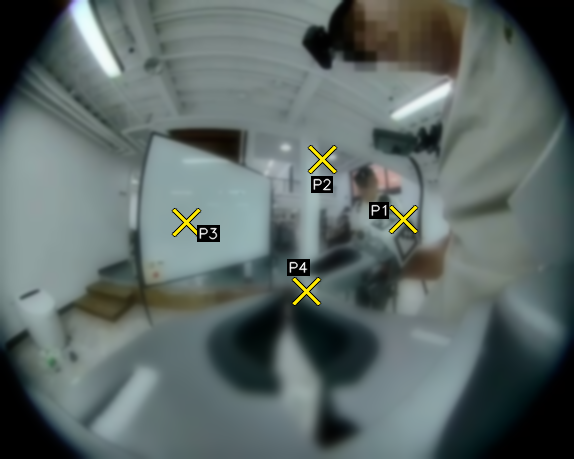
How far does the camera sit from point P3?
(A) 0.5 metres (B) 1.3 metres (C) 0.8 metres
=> (C) 0.8 metres
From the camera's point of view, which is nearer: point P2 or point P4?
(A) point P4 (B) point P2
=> (A) point P4
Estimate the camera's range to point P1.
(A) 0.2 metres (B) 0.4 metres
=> (A) 0.2 metres
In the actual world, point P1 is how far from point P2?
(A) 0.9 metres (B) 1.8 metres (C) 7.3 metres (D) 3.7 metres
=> (C) 7.3 metres
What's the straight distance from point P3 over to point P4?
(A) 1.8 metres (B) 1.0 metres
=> (A) 1.8 metres
